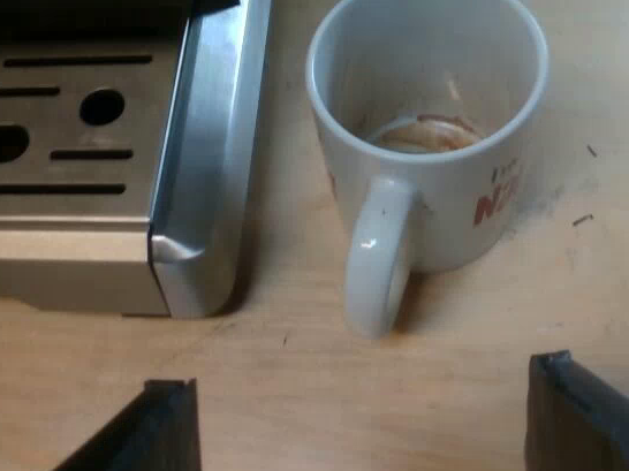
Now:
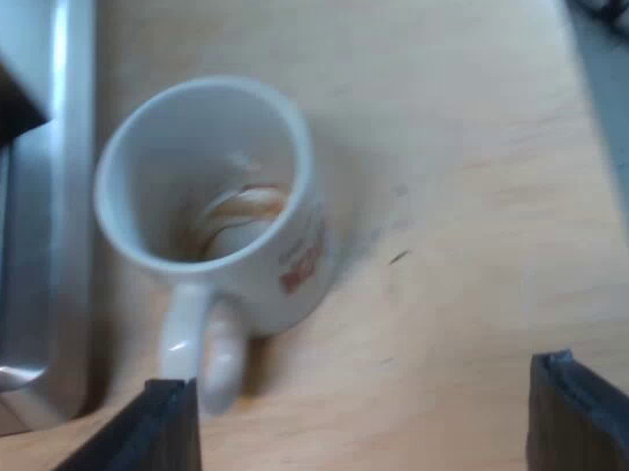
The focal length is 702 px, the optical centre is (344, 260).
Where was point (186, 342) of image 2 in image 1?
[378, 241]
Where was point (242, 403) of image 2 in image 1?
[391, 337]
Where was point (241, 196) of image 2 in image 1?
[422, 124]
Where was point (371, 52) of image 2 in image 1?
[581, 1]
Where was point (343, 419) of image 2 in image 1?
[500, 377]
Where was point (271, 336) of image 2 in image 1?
[431, 274]
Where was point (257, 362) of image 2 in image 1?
[411, 298]
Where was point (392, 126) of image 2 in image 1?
[594, 80]
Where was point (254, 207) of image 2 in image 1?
[433, 139]
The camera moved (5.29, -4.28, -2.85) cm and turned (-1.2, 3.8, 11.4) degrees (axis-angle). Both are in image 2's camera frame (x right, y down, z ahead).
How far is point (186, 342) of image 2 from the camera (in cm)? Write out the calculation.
Match in image 1: (378, 241)
Lens distortion: small
Without the rotation = (378, 241) rotated by (1.2, -3.8, -11.4) degrees = (326, 225)
Parallax in x = 326 - 186 = 140 px
Pixels from centre = 326 - 344 = -18 px
Depth = (focal length · move right - pixels from centre · move ahead) / parallax = (702 · 5.29 - (-18) · (-2.85)) / 140 = (3713.58 - 51.3) / 140 = 3662.28 / 140 = 26.2 cm
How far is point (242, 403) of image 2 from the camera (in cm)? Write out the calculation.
Match in image 1: (391, 337)
Lens distortion: small
Without the rotation = (391, 337) rotated by (1.2, -3.8, -11.4) degrees = (357, 316)
Parallax in x = 357 - 242 = 115 px
Pixels from centre = 357 - 344 = 13 px
Depth = (focal length · move right - pixels from centre · move ahead) / parallax = (702 · 5.29 - 13 · (-2.85)) / 115 = (3713.58 - (-37.05)) / 115 = 3750.63 / 115 = 32.6 cm
